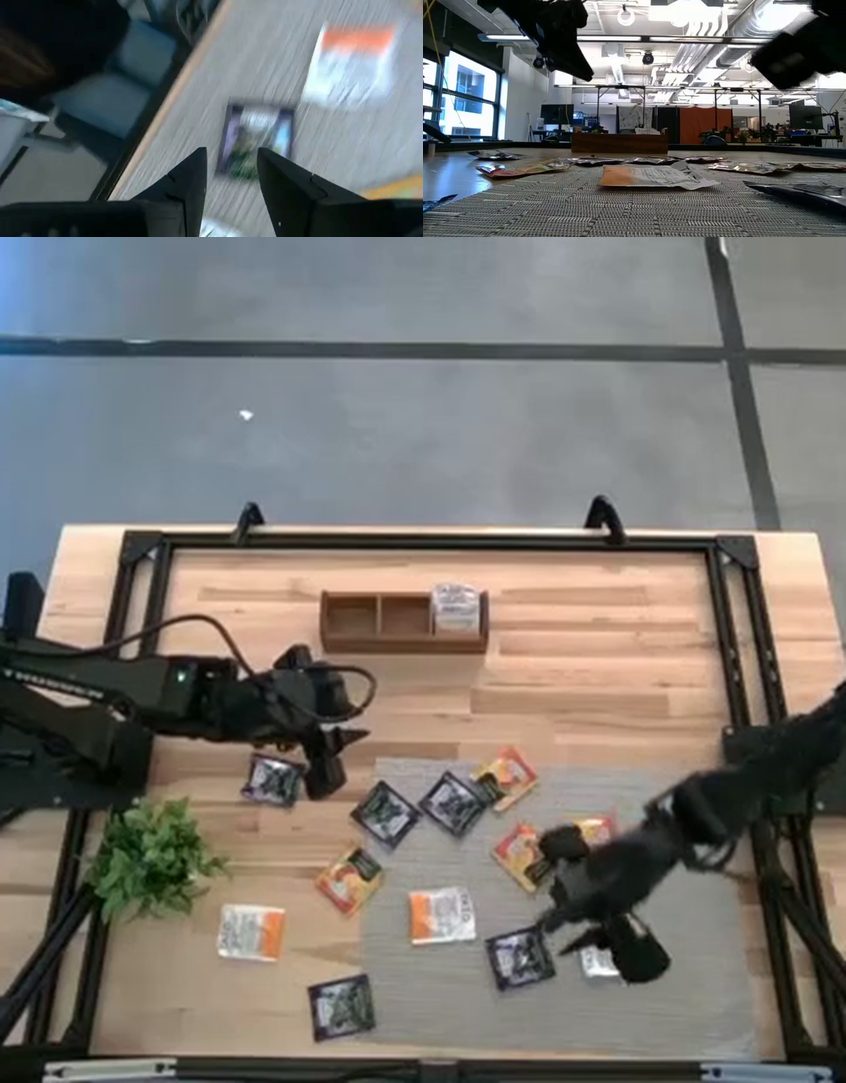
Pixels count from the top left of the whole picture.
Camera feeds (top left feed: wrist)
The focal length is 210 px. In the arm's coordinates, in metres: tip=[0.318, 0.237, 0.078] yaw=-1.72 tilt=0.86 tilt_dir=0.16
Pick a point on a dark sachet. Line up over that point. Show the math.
Dark sachet: at (254, 139)
Spot straight below the gripper: (260, 182)
Gap right in the picture ≈ -0.003 m
Gap up in the picture ≈ 0.037 m
Picture right, in the arm's axes = (cos(yaw), sin(yaw)) = (cos(-1.72), sin(-1.72)) = (-0.149, -0.989)
Picture up, in the arm's axes = (-sin(yaw), cos(yaw)) = (0.989, -0.149)
Move = gap right × picture right + gap up × picture up = -0.003 × (-0.149, -0.989) + 0.037 × (0.989, -0.149) = (0.037, -0.003) m
Target = tip + move = (0.318, 0.237) + (0.037, -0.003) = (0.355, 0.234) m
Length of the move = √(0.037² + (-0.003)²) = 0.037 m
Already lined up (within 0.02 m)? 0.037 ≥ 0.02, so no
